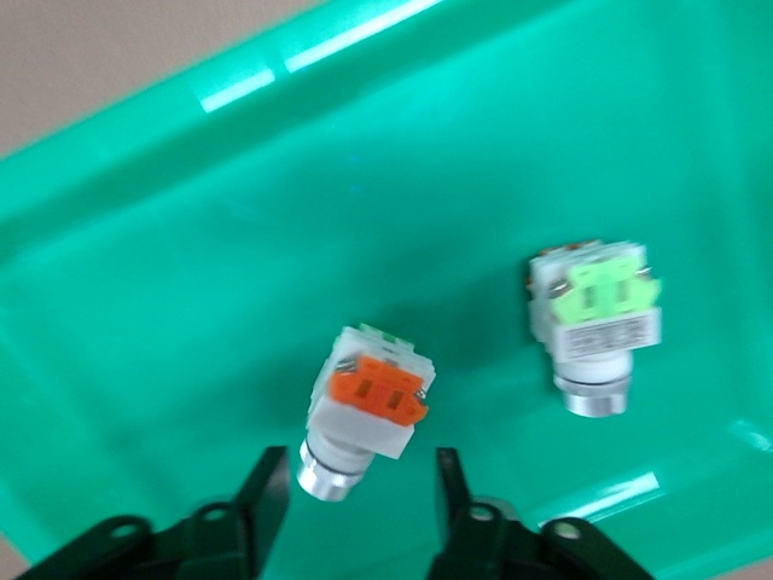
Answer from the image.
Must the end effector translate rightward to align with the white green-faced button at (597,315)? Yes
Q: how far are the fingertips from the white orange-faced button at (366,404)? Approx. 0.03 meters
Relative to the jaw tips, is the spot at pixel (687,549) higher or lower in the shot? Lower
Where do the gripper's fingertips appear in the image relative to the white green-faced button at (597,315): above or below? Below
